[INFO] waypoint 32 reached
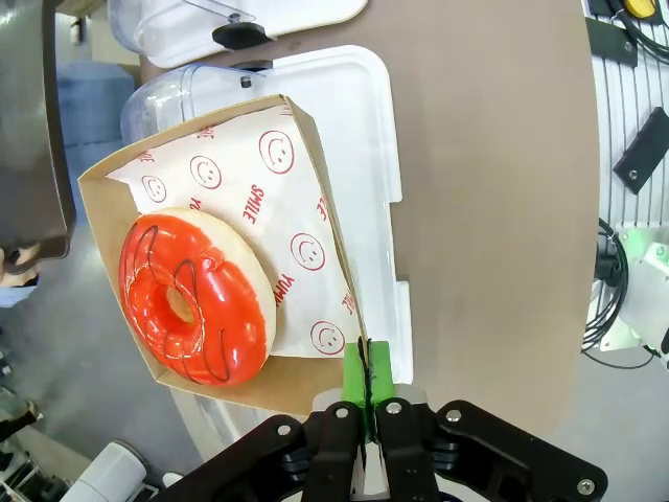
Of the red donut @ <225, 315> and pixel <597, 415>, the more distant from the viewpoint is pixel <597, 415>.
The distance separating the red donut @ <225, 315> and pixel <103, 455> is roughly 3150 millimetres.
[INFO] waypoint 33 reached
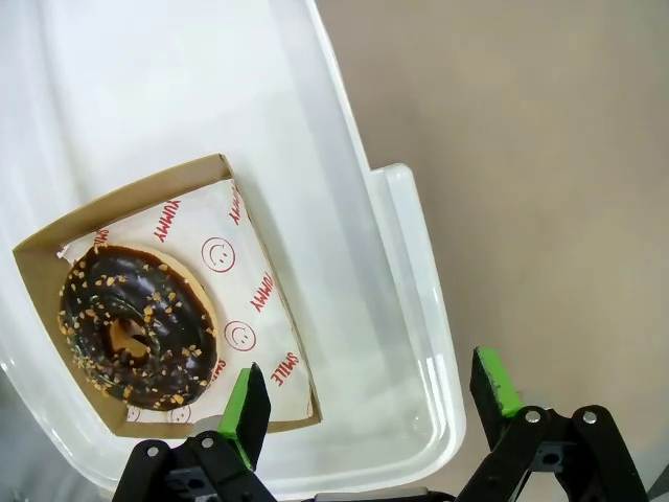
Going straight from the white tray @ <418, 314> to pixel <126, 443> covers 232 millimetres.
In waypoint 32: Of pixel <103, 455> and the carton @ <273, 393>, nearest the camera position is the carton @ <273, 393>.
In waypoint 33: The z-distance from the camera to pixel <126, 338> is 176 millimetres.
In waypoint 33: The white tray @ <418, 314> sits 165 millimetres from the camera.
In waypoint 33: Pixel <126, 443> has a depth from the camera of 229 millimetres.
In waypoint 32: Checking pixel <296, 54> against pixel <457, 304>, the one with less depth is pixel <296, 54>.
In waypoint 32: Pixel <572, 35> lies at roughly 324 millimetres from the camera.
